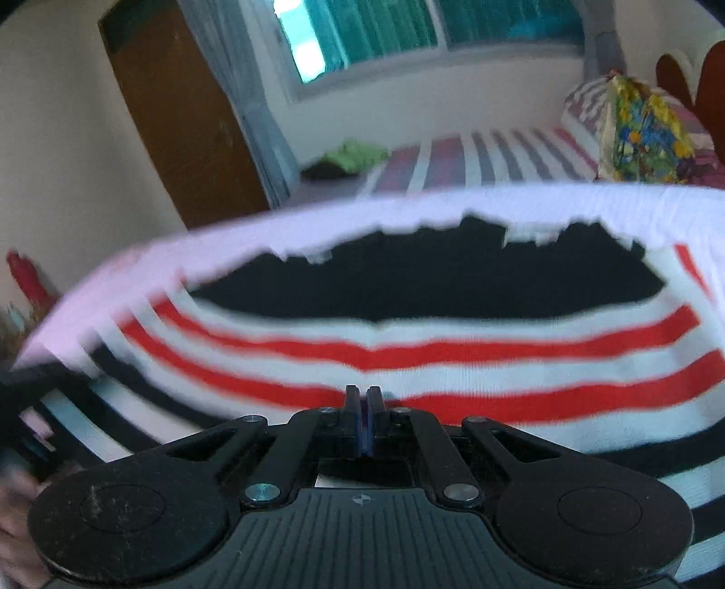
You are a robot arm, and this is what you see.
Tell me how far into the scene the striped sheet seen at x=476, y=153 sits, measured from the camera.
approx. 4.2 ft
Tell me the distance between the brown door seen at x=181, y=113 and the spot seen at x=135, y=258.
approx. 5.5 ft
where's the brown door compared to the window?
the brown door is to the left of the window.
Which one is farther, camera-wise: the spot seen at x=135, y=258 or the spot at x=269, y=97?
the spot at x=269, y=97
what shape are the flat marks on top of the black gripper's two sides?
round, like circles
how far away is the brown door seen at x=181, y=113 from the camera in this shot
approx. 5.6 ft
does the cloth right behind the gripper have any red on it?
yes, it has red stripes
